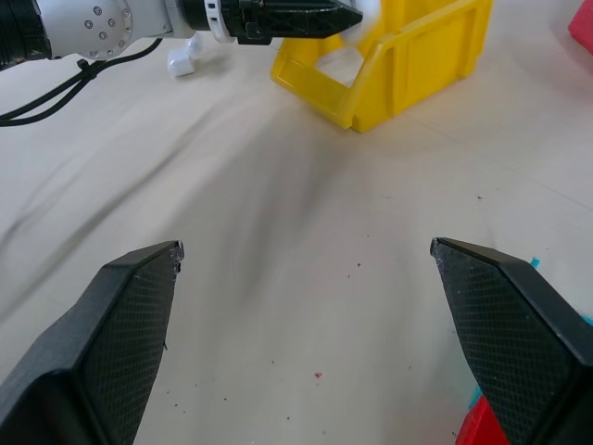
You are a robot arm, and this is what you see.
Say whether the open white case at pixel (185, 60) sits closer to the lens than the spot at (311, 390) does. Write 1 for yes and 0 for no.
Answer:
0
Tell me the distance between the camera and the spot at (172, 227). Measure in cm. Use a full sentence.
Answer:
Along the camera's viewing axis, the spot at (172, 227) is 27.8 centimeters out.
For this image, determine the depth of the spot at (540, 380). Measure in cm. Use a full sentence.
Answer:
Relative to the camera, the spot at (540, 380) sits at a depth of 6.1 centimeters.
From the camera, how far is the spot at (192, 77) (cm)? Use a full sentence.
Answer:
Measured from the camera, the spot at (192, 77) is 42.9 centimeters away.
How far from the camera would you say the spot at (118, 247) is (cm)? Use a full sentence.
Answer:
Measured from the camera, the spot at (118, 247) is 27.7 centimeters away.
